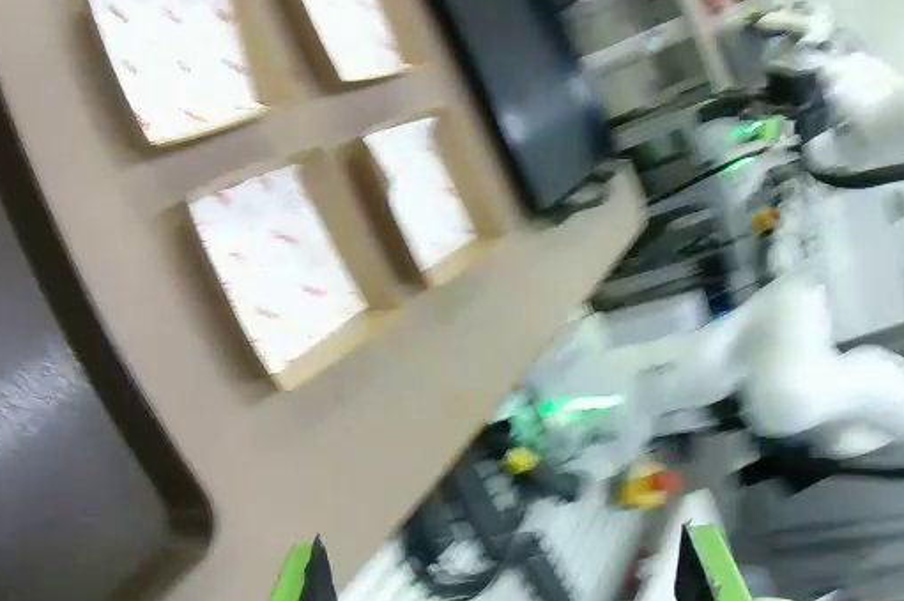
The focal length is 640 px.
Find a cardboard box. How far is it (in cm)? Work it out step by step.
Position in the image: (306, 297)
Edge pixels: (249, 168), (343, 355)
Apparent span = √((343 − 249)² + (355 − 168)²) = 209 px
True span ≈ 15.3 cm
Depth = focal length × true span ÷ apparent span = 640 × 15.3 ÷ 209 = 46.9 cm
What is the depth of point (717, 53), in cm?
199.0
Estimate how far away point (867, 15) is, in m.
3.281
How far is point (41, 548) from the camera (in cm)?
27.2
